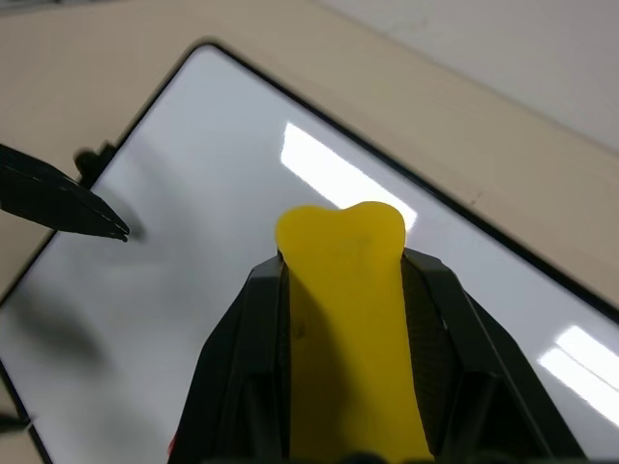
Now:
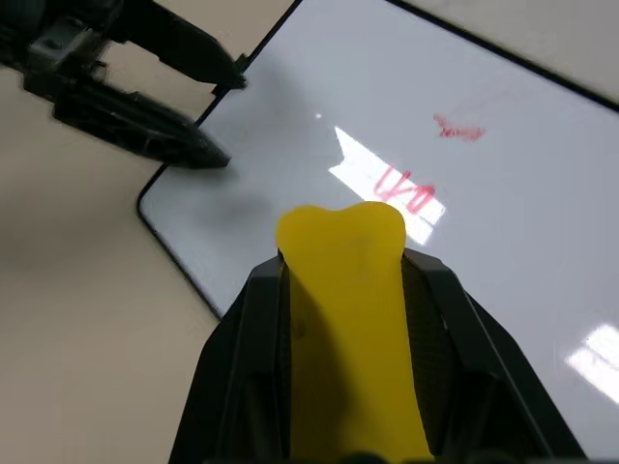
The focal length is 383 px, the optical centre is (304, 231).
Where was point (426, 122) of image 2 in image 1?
hidden
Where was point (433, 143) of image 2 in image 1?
hidden
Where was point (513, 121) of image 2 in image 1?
hidden
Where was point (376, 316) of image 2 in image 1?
moved
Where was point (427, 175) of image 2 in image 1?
hidden
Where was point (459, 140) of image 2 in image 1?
hidden
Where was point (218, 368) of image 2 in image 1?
on the gripper
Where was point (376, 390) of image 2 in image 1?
moved
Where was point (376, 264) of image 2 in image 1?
moved
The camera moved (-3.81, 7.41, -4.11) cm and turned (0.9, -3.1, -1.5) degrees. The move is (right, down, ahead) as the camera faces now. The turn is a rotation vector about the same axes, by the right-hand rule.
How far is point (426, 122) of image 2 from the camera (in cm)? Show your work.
In image 1: hidden, so can't triangulate
Estimated depth ≈ 19.2 cm
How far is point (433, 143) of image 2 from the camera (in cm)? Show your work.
In image 1: hidden, so can't triangulate
Estimated depth ≈ 18.8 cm
